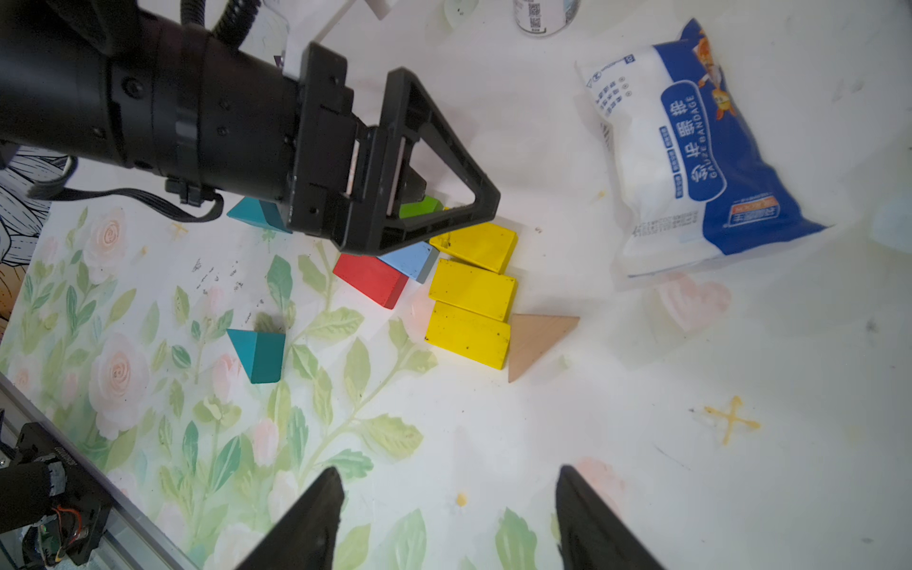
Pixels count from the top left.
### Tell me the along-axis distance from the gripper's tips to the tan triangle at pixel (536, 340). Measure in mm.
104 millimetres

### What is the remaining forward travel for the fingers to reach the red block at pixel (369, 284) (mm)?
175 millimetres

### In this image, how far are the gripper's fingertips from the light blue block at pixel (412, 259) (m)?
0.176 metres

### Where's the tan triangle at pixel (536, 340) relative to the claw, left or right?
right

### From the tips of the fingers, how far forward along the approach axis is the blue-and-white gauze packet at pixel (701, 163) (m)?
0.131 metres

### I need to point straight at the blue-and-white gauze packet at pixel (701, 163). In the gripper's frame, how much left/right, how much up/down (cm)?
right 14.2 centimetres and up 7.1 centimetres

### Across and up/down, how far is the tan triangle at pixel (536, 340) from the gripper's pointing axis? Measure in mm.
right 53 millimetres and down 23 millimetres

